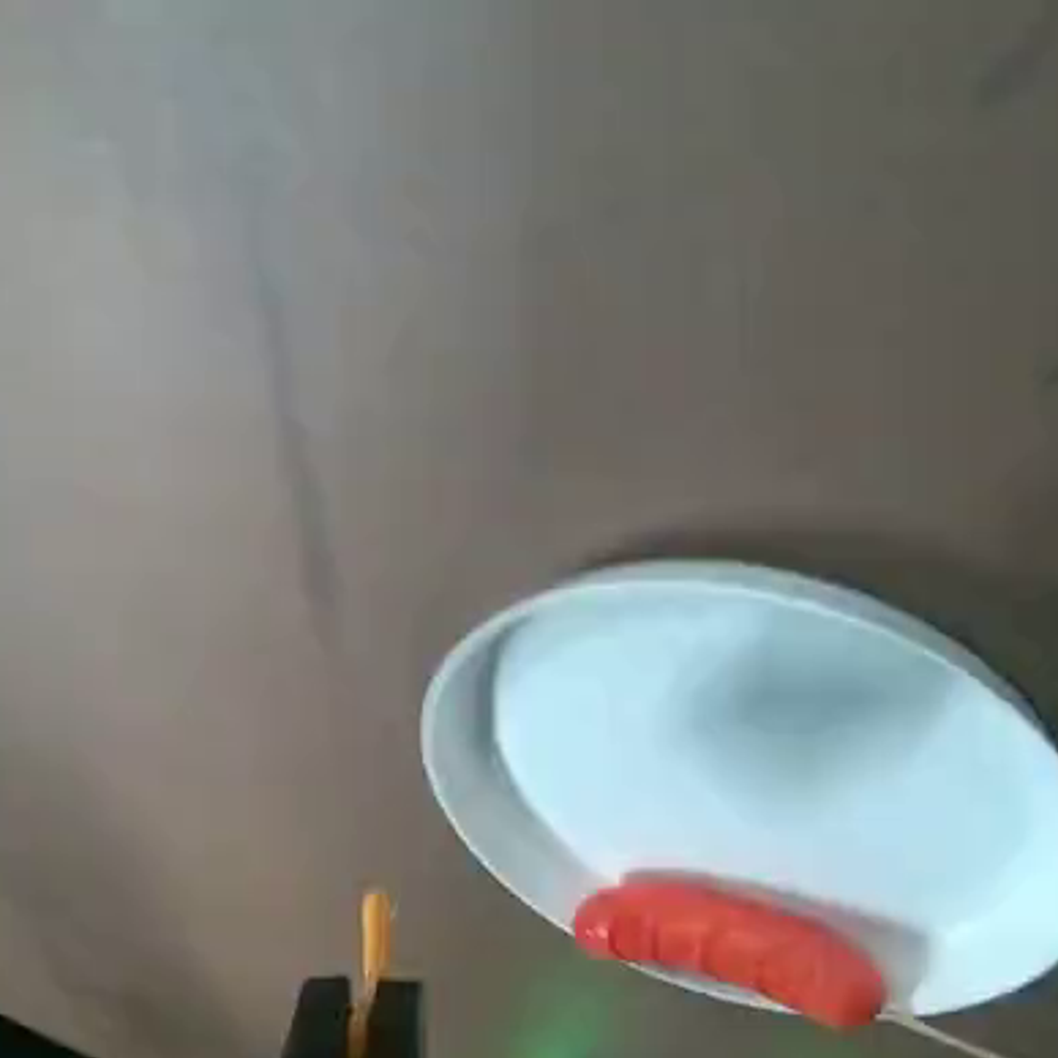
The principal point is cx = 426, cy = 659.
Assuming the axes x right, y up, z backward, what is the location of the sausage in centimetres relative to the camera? (7.6, -8.5, -34.2)
